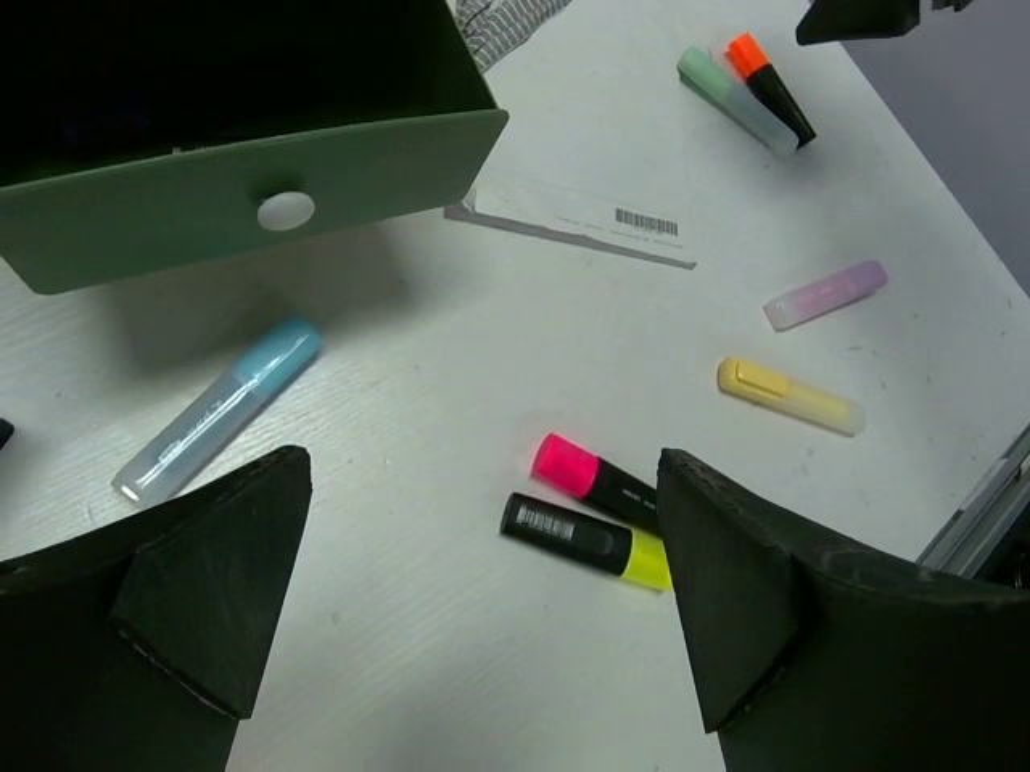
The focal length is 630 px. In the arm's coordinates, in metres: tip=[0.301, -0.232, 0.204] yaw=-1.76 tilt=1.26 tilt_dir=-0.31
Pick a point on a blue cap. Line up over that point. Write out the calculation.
Blue cap: pixel (284, 353)
Where the gripper would land: (358, 548)
Gap right in the picture: about -0.048 m
Gap up in the picture: about 0.093 m
Picture right, in the arm's axes = (cos(yaw), sin(yaw)) = (cos(-1.76), sin(-1.76)) = (-0.188, -0.982)
Picture up, in the arm's axes = (-sin(yaw), cos(yaw)) = (0.982, -0.188)
Move = gap right * picture right + gap up * picture up = -0.048 * (-0.188, -0.982) + 0.093 * (0.982, -0.188) = (0.100, 0.030) m
New position = tip + move = (0.301, -0.232) + (0.100, 0.030) = (0.401, -0.202) m
Distance to move = sqrt(0.100^2 + 0.030^2) = 0.104 m
Already lined up (within 0.02 m)? 0.104 >= 0.02, so no
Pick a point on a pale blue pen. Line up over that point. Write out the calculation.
Pale blue pen: pixel (190, 441)
Where the gripper would land: (358, 548)
Gap right in the picture: about -0.085 m
Gap up in the picture: about 0.044 m
Picture right, in the arm's axes = (cos(yaw), sin(yaw)) = (cos(-1.76), sin(-1.76)) = (-0.188, -0.982)
Picture up, in the arm's axes = (-sin(yaw), cos(yaw)) = (0.982, -0.188)
Move = gap right * picture right + gap up * picture up = -0.085 * (-0.188, -0.982) + 0.044 * (0.982, -0.188) = (0.059, 0.075) m
New position = tip + move = (0.301, -0.232) + (0.059, 0.075) = (0.360, -0.157) m
Distance to move = sqrt(0.059^2 + 0.075^2) = 0.095 m
Already lined up (within 0.02 m)? 0.095 >= 0.02, so no
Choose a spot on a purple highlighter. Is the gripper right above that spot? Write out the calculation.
Purple highlighter: pixel (856, 282)
Where the gripper would land: (358, 548)
Gap right in the picture: about 0.353 m
Gap up in the picture: about 0.211 m
Picture right, in the arm's axes = (cos(yaw), sin(yaw)) = (cos(-1.76), sin(-1.76)) = (-0.188, -0.982)
Picture up, in the arm's axes = (-sin(yaw), cos(yaw)) = (0.982, -0.188)
Move = gap right * picture right + gap up * picture up = 0.353 * (-0.188, -0.982) + 0.211 * (0.982, -0.188) = (0.141, -0.386) m
New position = tip + move = (0.301, -0.232) + (0.141, -0.386) = (0.442, -0.618) m
Distance to move = sqrt(0.141^2 + (-0.386)^2) = 0.411 m
Lined up (within 0.02 m)? 0.411 >= 0.02, so no
